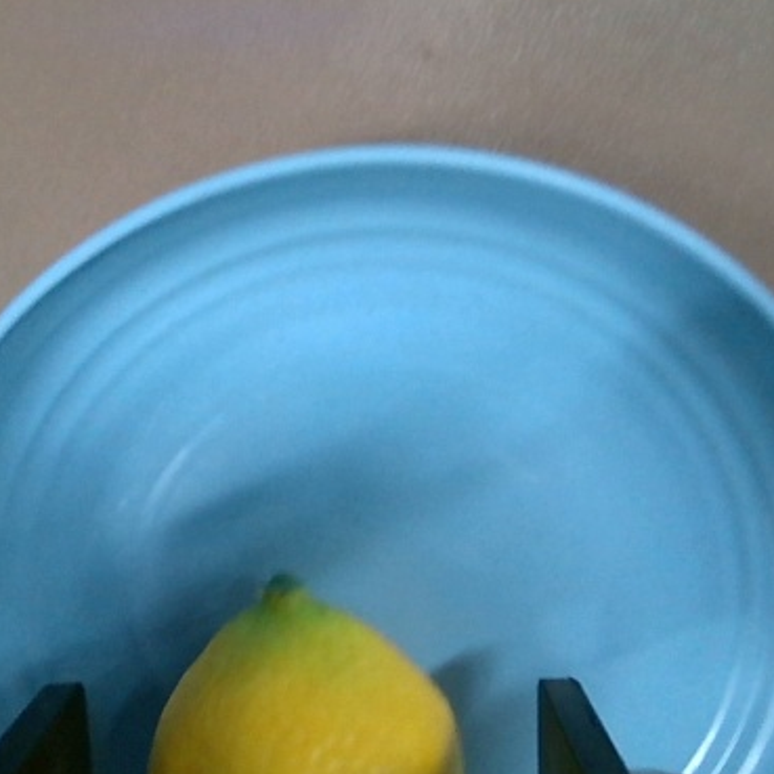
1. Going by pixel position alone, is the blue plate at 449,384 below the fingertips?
No.
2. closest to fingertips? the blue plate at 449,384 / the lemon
That's the lemon.
